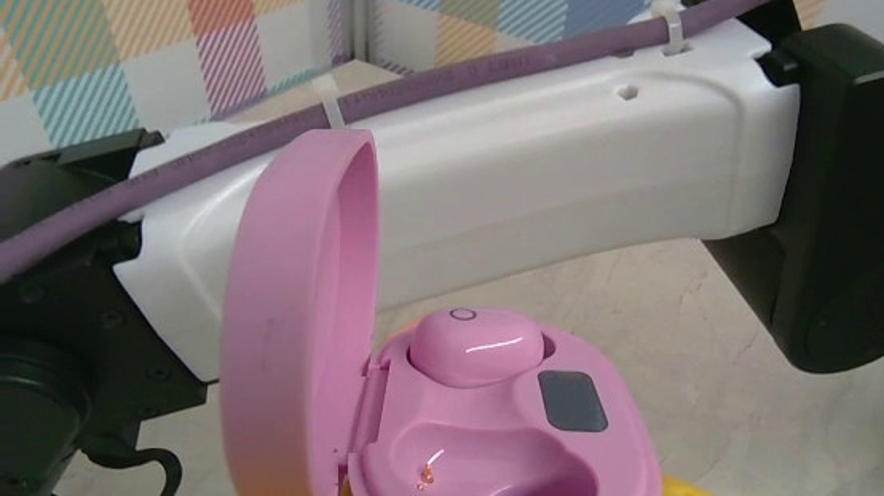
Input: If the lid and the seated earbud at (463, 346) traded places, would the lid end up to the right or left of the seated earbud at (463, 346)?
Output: Right.
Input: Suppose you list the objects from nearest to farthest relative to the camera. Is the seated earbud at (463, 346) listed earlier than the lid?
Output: No.
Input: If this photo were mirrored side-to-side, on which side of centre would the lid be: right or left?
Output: Right.
